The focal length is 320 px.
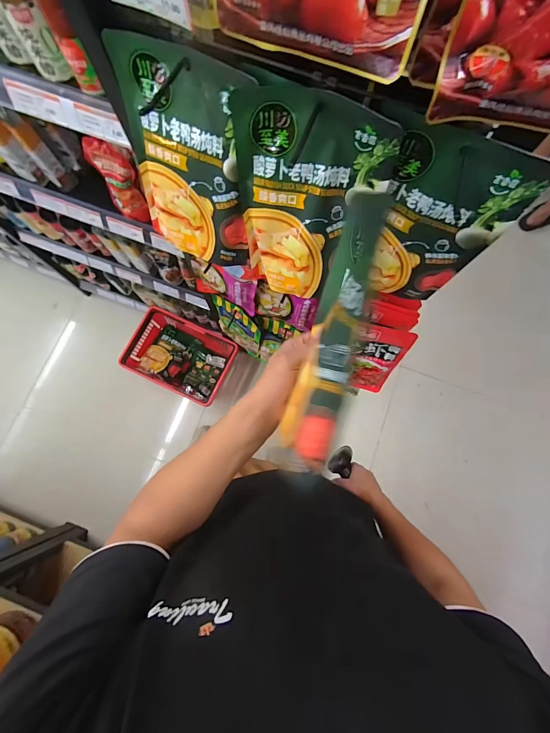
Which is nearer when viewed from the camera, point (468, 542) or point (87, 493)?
point (468, 542)

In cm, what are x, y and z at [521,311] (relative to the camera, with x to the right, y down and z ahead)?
(136.3, -30.5, 176.0)

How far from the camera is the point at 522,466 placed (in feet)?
5.237

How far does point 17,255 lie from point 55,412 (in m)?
0.841

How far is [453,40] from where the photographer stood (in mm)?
199

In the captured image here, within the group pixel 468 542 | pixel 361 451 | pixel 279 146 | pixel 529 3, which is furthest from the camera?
pixel 468 542

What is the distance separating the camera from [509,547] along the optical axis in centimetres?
150.3

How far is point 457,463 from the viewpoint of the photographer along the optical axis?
1.897 m

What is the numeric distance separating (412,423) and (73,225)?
2.092m

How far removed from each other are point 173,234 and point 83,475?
1.822 metres

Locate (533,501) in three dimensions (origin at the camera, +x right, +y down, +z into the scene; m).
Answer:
(1.206, 0.630, 1.485)

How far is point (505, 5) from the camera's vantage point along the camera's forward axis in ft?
0.573

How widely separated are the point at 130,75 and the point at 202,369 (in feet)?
3.706

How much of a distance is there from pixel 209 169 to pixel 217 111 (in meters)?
0.065

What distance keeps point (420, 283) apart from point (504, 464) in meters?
1.687

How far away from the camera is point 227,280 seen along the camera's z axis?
0.717 m

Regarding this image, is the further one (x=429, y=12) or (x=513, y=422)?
(x=513, y=422)

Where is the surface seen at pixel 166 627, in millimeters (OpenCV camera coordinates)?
(-76, 182, 222)

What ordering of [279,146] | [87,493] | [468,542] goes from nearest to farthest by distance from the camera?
[279,146]
[468,542]
[87,493]

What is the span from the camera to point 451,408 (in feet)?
6.597

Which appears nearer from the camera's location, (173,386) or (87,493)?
(173,386)

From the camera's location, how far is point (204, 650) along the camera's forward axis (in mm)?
205

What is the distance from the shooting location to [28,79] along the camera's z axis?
46.6cm
